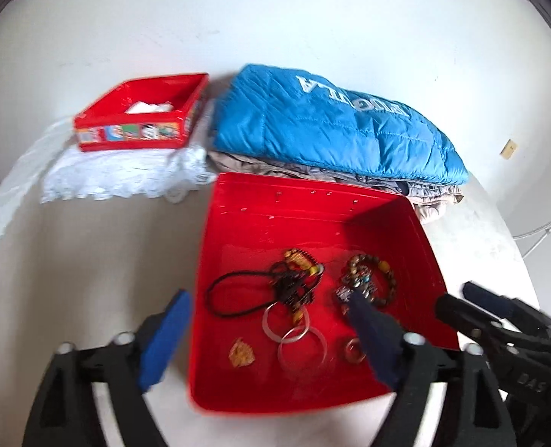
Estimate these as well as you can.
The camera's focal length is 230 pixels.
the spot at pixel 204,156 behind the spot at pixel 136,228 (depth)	7 cm
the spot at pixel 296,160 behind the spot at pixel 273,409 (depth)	18 cm
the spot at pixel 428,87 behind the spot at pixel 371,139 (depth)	14 cm
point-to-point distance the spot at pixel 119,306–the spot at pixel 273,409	18 cm
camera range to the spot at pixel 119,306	19 cm
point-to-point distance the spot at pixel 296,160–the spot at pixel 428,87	52 cm
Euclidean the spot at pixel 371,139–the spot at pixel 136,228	35 cm
